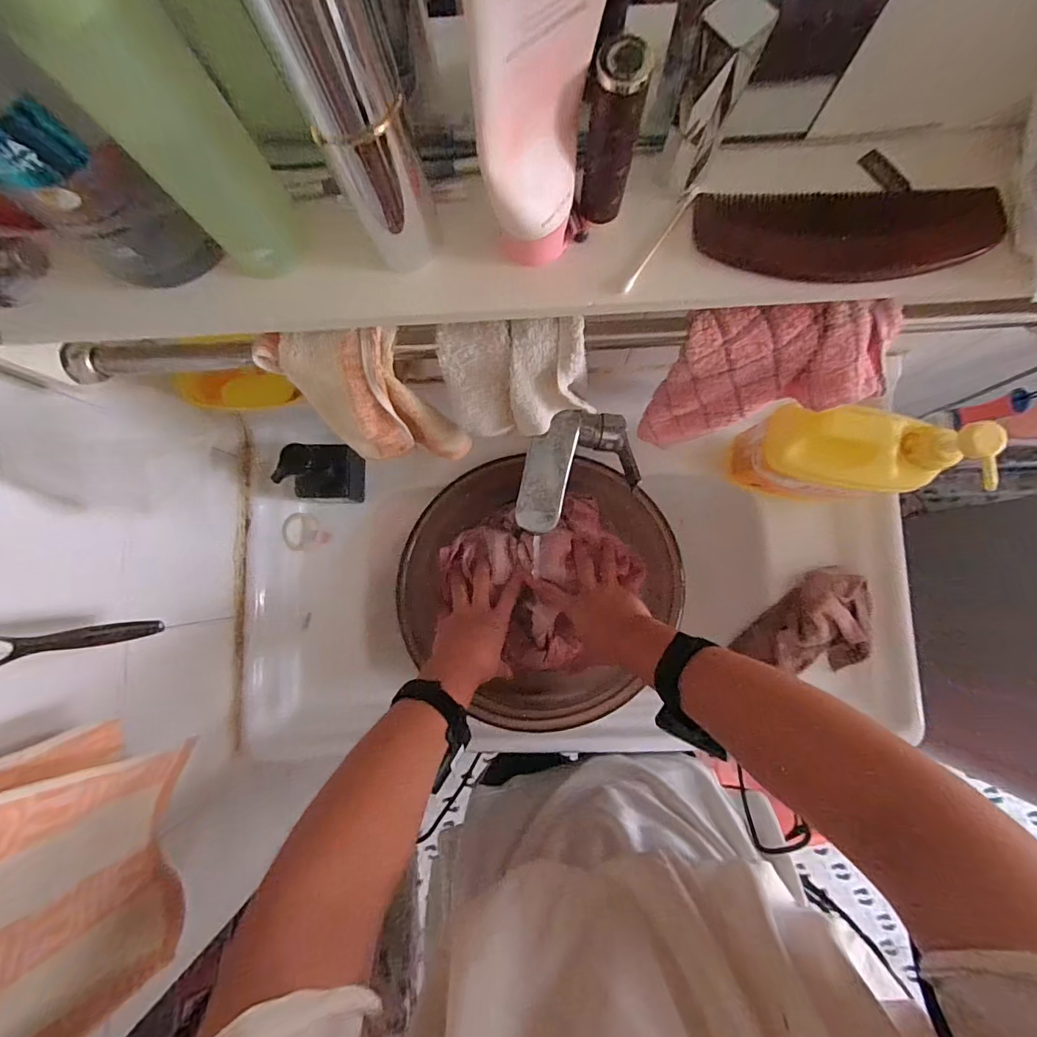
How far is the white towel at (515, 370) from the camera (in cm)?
37.4
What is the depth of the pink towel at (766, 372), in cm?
41.0
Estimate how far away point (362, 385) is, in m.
0.391
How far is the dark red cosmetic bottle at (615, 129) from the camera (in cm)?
22.8
